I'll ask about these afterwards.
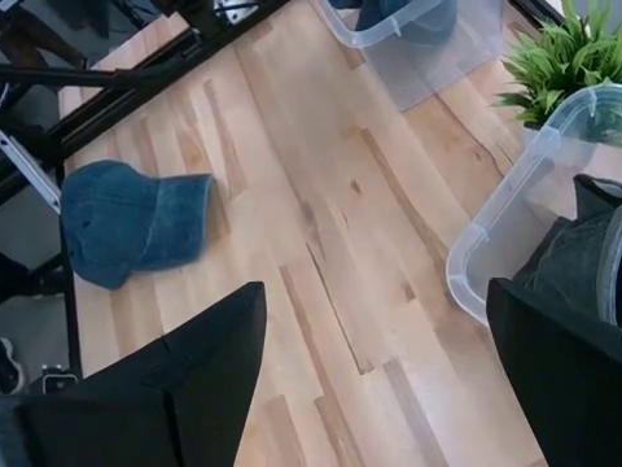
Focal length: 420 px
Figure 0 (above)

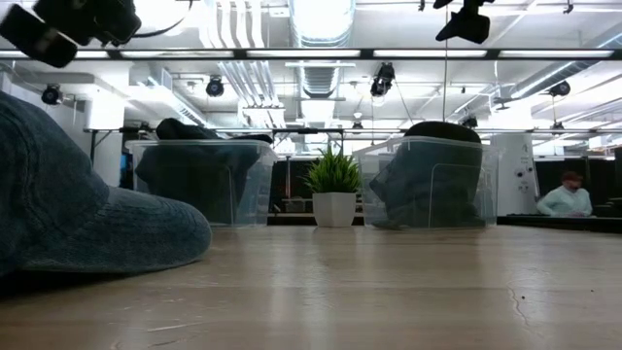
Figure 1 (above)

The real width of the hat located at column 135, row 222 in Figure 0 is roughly 18.7 centimetres.
